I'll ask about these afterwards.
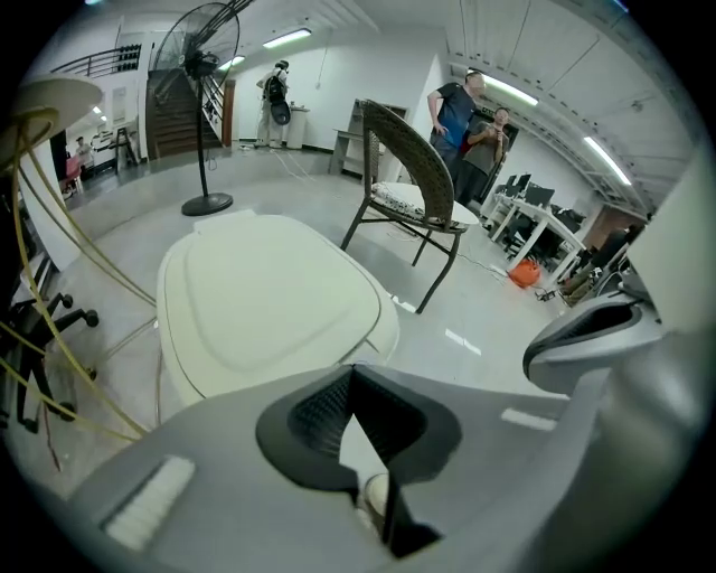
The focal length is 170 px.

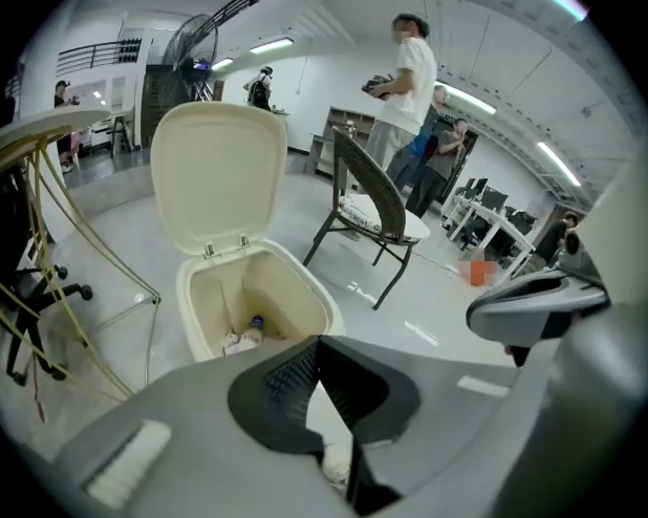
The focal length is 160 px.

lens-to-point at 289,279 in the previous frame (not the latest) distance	157 millimeters
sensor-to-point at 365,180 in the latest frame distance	469 millimeters
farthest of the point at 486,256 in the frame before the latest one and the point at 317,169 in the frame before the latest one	The point at 317,169 in the frame before the latest one
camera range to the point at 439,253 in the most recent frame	1664 millimeters
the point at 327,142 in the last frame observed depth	2335 millimeters
